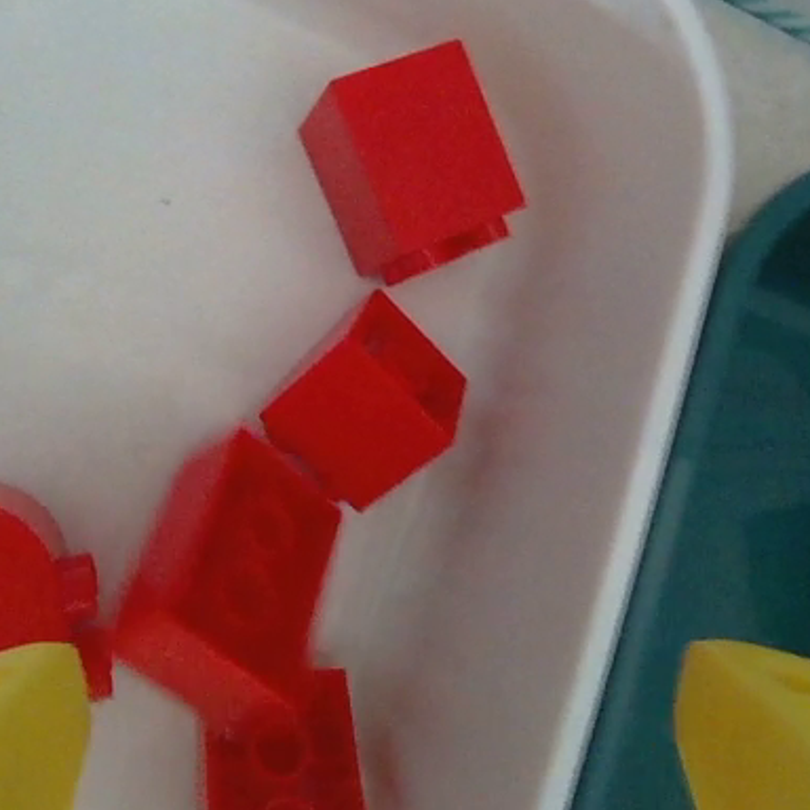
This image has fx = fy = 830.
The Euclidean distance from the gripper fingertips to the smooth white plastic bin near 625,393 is 3.3 inches.
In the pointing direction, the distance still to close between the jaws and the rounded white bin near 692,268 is 3.0 inches.
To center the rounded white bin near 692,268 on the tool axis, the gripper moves 2.3 inches right and 0.9 inches up.
